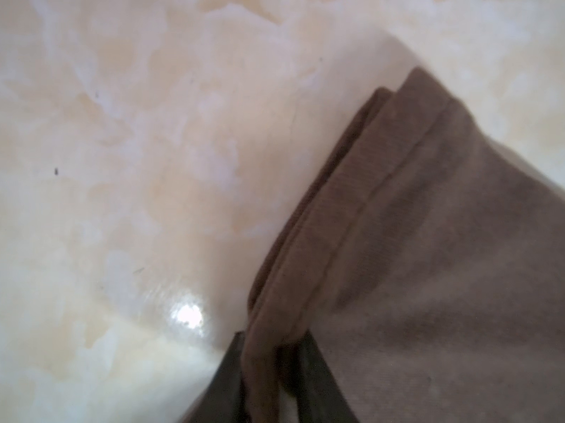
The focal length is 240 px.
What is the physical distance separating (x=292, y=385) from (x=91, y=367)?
0.083 m

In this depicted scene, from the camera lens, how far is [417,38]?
0.274 ft

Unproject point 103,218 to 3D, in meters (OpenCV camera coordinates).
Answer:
(-0.067, 0.002, 0.086)

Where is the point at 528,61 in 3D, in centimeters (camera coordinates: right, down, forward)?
(8.6, -4.9, 8.7)

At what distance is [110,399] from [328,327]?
0.096 meters

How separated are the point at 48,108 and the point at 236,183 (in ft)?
0.232

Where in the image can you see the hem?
(350,204)

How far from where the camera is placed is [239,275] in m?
0.092

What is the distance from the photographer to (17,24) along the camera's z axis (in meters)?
0.075

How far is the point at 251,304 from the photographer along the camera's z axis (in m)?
0.093

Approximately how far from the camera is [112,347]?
94mm

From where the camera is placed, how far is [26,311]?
0.089 m

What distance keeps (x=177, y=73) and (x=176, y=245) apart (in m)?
0.058

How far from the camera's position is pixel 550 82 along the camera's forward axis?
8.9 cm

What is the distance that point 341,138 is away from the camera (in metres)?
0.087
